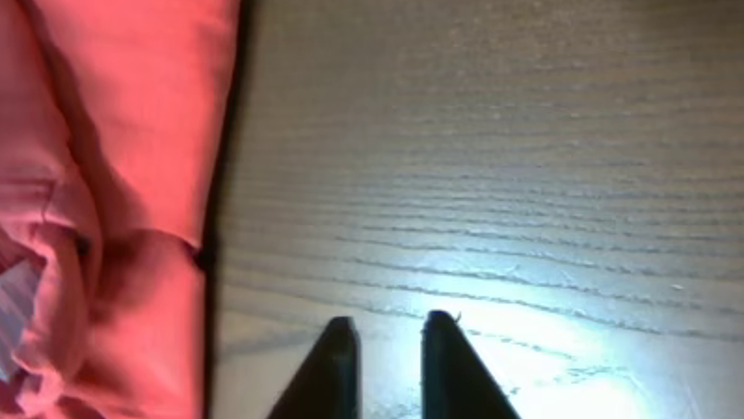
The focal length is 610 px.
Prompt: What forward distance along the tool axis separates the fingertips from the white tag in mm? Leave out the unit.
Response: 104

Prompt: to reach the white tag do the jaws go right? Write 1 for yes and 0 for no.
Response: 0

